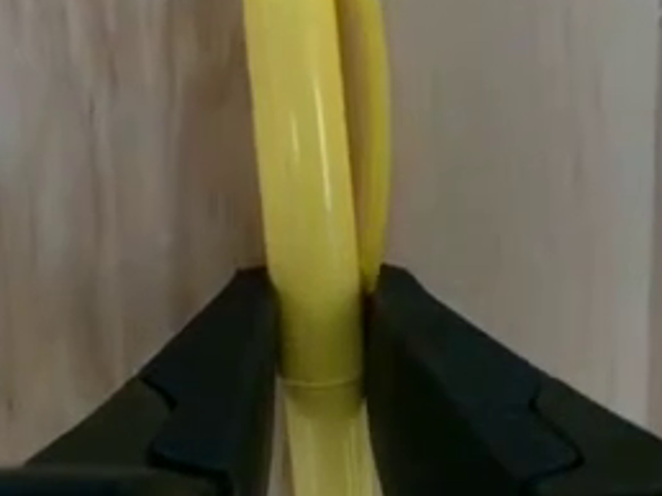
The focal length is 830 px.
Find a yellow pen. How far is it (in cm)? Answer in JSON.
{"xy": [311, 37], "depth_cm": 8.6}
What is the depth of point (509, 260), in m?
0.089
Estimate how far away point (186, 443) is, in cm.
6.2
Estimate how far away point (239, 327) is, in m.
0.085
